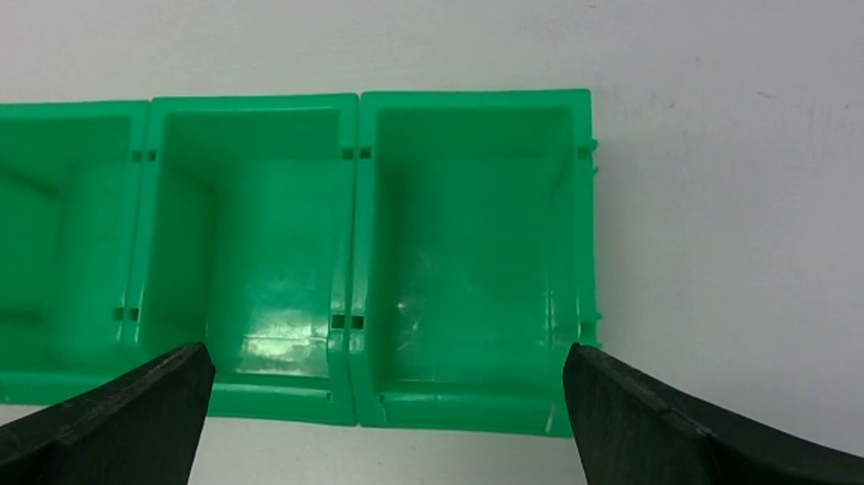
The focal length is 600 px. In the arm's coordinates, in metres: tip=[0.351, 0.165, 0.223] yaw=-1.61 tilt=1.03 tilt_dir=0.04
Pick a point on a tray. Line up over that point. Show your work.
Tray: pixel (268, 368)
Where the gripper would land: (438, 370)
Offset right in the image ≈ -0.107 m
Offset up in the image ≈ 0.002 m
Image right, in the arm's axes = (cos(yaw), sin(yaw)) = (cos(-1.61), sin(-1.61)) = (-0.039, -0.999)
Image up, in the arm's axes = (-sin(yaw), cos(yaw)) = (0.999, -0.039)
Move = offset right × image right + offset up × image up = -0.107 × (-0.039, -0.999) + 0.002 × (0.999, -0.039) = (0.006, 0.107) m
Goal = tip + move = (0.351, 0.165) + (0.006, 0.107) = (0.357, 0.272) m
Distance to move = √(0.006² + 0.107²) = 0.107 m
Already lined up (within 0.02 m)? 0.107 ≥ 0.02, so no
